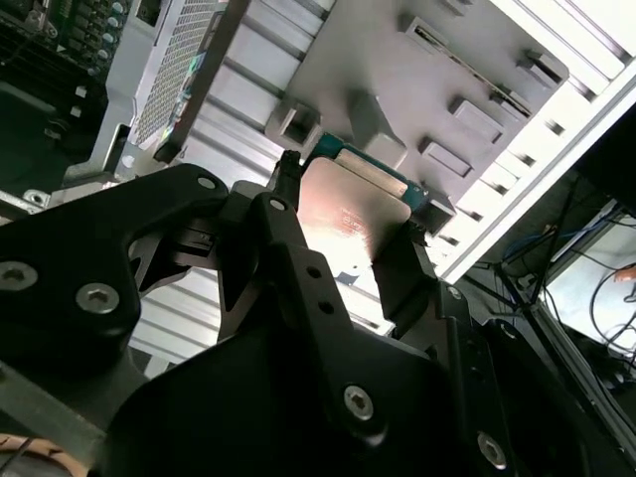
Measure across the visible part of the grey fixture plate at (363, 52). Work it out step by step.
Real size ~ 21.6 cm
Edges: (327, 20), (519, 131)
Apparent size = sqrt((519 - 327)**2 + (131 - 20)**2) = 222 px
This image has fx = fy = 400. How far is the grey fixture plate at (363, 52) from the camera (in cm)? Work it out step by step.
Distance from the camera = focal length * real size / apparent size = 400 * 21.6 / 222 = 38.9 cm
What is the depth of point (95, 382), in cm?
6.1
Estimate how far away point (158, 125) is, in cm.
31.2
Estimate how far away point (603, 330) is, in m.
1.541
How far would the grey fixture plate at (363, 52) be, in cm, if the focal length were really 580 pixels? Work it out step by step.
Distance from the camera = focal length * real size / apparent size = 580 * 21.6 / 222 = 56.4 cm
